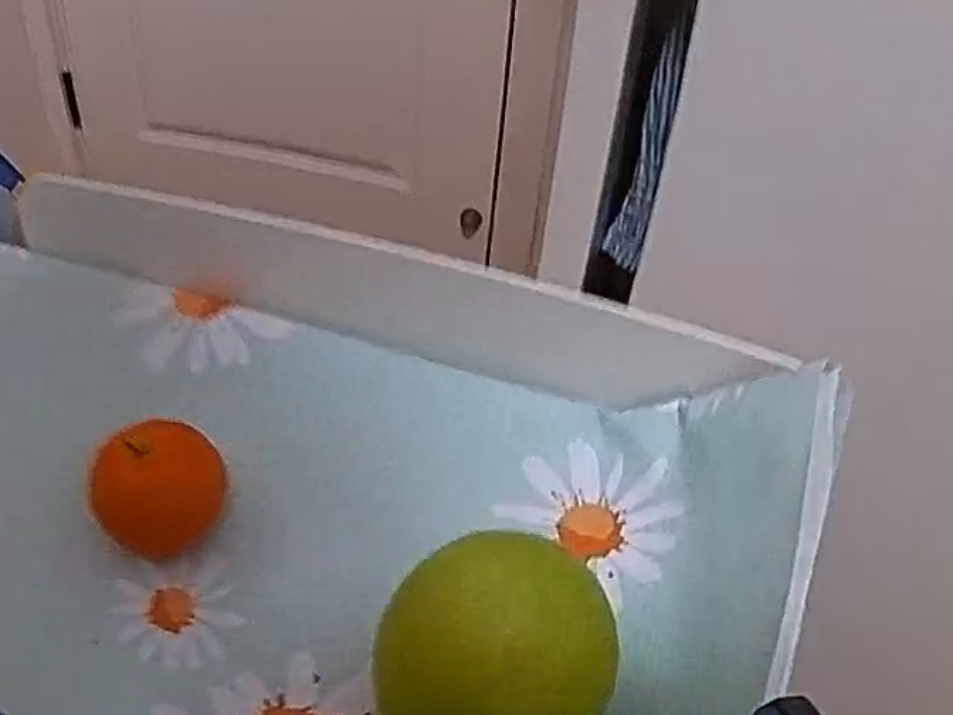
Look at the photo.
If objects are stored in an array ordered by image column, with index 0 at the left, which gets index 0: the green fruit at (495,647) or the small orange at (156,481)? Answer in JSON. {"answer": "the small orange"}
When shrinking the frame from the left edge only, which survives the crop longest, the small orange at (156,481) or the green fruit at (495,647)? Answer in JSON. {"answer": "the green fruit"}
